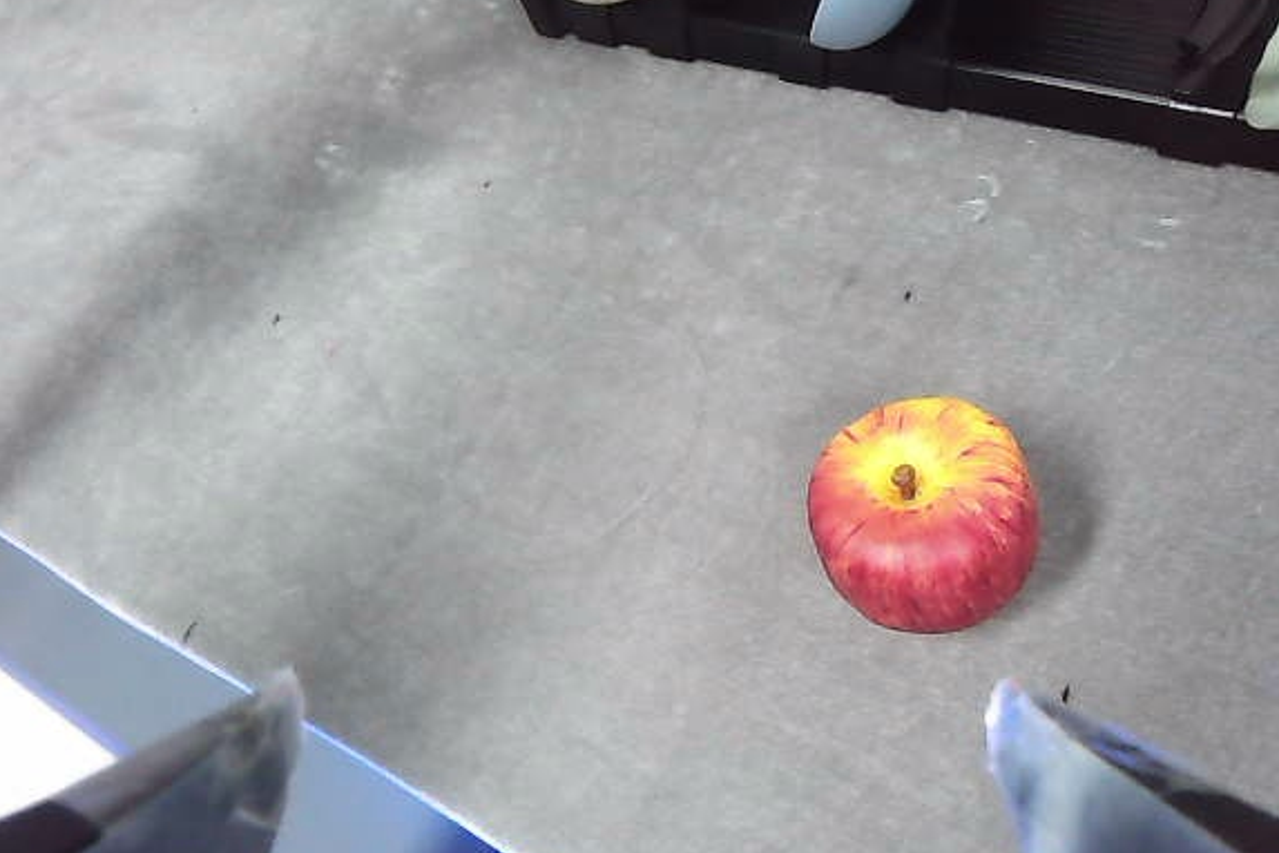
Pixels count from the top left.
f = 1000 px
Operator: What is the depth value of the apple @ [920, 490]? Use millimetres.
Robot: 302 millimetres
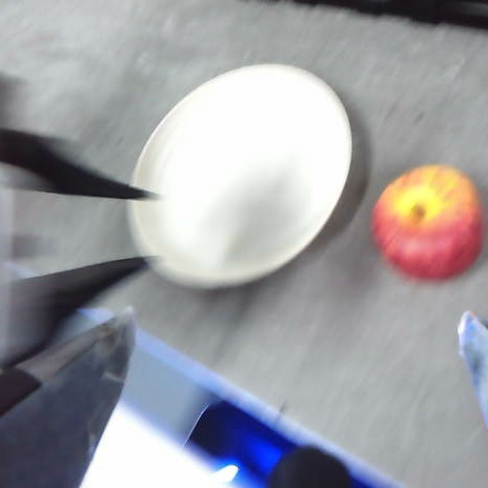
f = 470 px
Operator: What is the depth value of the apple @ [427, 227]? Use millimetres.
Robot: 289 millimetres
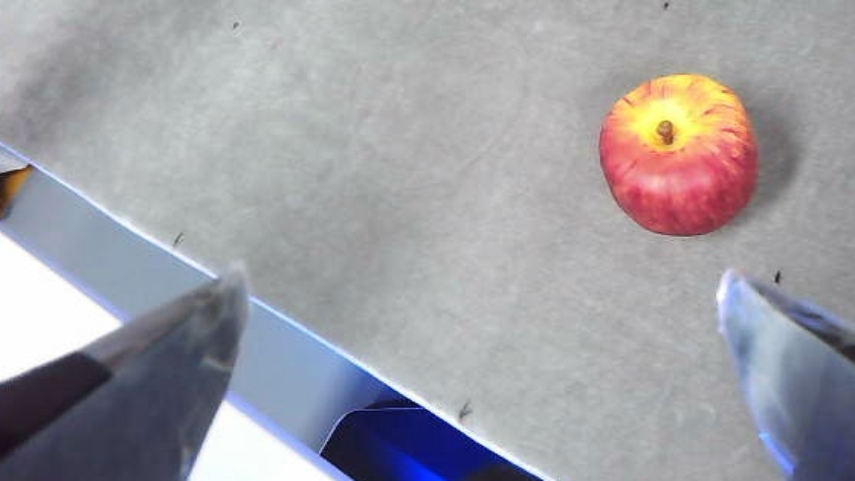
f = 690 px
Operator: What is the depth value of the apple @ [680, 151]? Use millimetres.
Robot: 296 millimetres
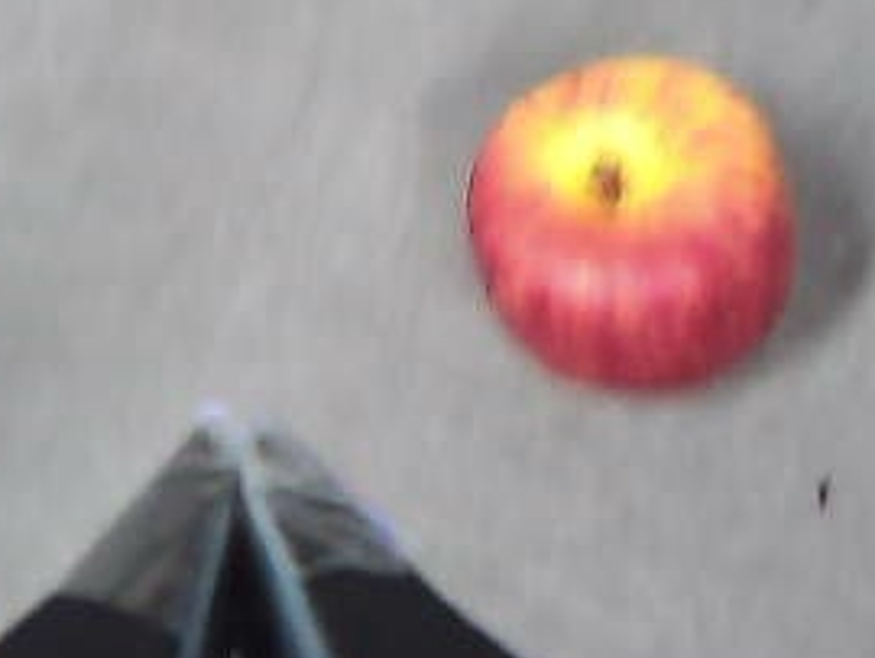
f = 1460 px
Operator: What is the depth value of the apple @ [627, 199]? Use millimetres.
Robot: 309 millimetres
